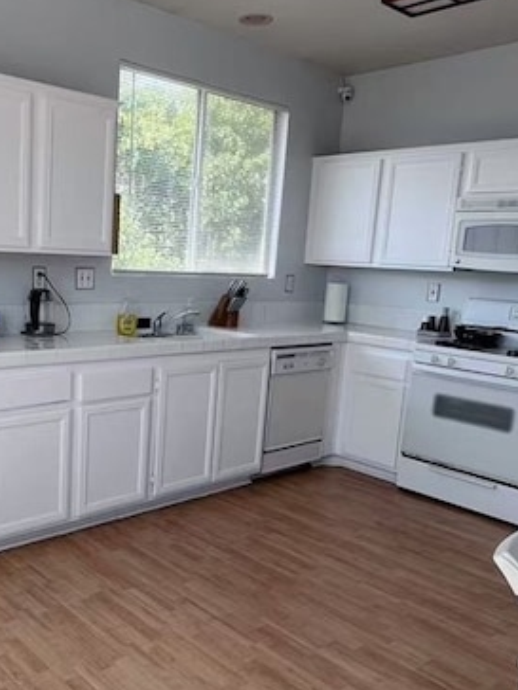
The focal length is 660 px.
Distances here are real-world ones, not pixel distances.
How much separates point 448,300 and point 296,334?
117 cm

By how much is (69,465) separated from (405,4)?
114 inches

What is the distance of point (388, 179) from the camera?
4825 millimetres

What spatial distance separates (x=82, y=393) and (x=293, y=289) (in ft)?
8.29

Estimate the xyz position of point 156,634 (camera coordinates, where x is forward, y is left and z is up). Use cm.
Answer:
(244, 40, -111)

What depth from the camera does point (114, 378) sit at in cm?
321

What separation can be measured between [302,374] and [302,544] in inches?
50.2

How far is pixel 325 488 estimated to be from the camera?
4374 mm

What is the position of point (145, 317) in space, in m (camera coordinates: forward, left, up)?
(4.09, 0.74, 0.17)

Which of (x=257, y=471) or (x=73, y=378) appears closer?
(x=73, y=378)

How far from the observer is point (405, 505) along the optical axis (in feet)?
13.8

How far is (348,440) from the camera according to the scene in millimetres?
4750

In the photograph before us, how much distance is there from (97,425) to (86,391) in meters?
0.20

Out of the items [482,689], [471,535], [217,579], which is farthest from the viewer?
[471,535]

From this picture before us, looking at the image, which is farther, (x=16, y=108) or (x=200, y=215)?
(x=200, y=215)

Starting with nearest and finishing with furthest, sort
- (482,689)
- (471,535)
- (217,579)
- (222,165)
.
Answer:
(482,689) < (217,579) < (471,535) < (222,165)

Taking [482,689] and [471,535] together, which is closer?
[482,689]

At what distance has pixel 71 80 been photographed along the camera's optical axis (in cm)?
353

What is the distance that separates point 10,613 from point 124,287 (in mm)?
2084

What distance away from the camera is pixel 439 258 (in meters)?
4.58

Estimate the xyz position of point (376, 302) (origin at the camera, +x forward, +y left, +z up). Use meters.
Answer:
(5.26, -0.82, 0.30)

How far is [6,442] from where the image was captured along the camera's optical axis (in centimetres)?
278

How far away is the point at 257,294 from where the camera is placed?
493cm
